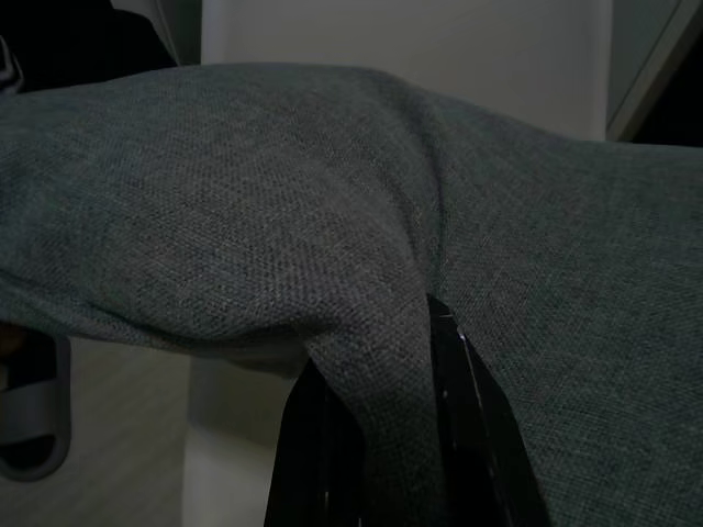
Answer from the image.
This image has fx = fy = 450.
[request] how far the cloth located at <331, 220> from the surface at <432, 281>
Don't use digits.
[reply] four centimetres
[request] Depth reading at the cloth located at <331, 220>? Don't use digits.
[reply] eight centimetres
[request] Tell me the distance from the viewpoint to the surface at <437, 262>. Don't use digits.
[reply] twelve centimetres
